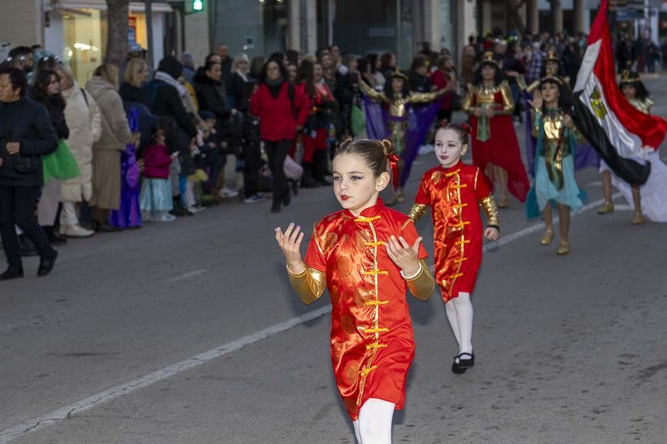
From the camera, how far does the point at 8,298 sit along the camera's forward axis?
412 inches

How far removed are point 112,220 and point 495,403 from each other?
8426 millimetres

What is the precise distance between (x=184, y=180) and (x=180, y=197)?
21cm

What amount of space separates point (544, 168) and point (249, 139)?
5.70 meters

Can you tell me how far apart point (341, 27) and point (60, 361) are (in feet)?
107

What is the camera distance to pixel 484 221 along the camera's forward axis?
14989 millimetres

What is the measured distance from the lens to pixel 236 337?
28.7ft

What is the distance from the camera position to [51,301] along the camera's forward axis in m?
10.3

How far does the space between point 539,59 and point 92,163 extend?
19.7m

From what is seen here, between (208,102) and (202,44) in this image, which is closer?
(208,102)

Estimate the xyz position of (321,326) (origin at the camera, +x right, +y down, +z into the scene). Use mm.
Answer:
(-83, 709, 9152)

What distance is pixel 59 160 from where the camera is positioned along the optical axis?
42.8 ft

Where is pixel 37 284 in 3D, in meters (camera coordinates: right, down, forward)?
(-2.44, 0.51, 11.10)

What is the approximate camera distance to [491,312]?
9496 millimetres

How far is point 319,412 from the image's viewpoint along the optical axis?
682 centimetres

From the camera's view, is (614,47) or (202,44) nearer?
(202,44)

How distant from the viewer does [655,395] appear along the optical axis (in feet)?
23.1

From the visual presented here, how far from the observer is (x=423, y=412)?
269 inches

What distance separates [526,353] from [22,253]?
6.27 m

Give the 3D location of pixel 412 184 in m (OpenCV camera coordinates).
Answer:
(1.07, -0.52, 18.43)

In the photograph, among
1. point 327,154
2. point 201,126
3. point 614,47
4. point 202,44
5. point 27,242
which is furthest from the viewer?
point 614,47

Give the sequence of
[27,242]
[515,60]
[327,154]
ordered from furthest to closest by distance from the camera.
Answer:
[515,60], [327,154], [27,242]

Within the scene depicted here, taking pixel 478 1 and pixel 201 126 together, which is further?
pixel 478 1
